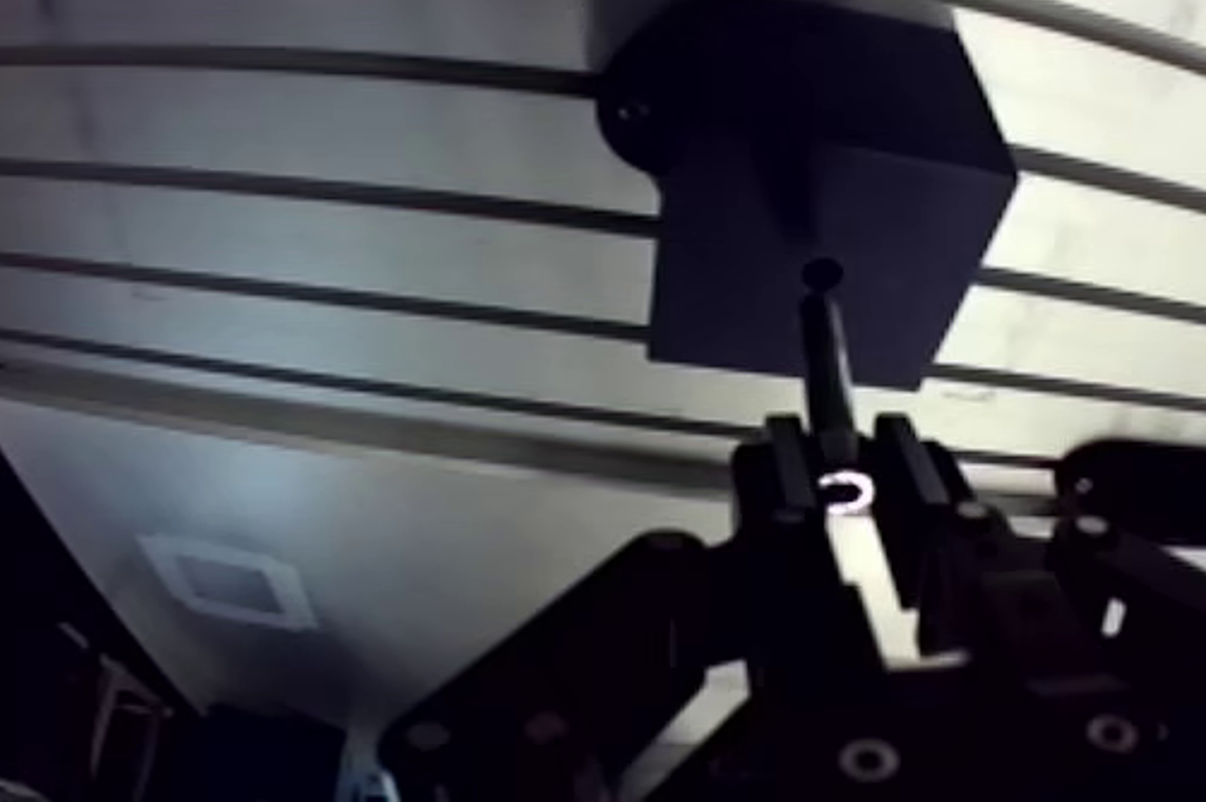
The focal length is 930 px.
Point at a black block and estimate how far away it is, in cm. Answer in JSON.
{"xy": [815, 162], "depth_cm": 19.1}
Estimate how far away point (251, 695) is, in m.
0.621
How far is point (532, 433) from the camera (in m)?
0.378
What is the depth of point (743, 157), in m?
0.191
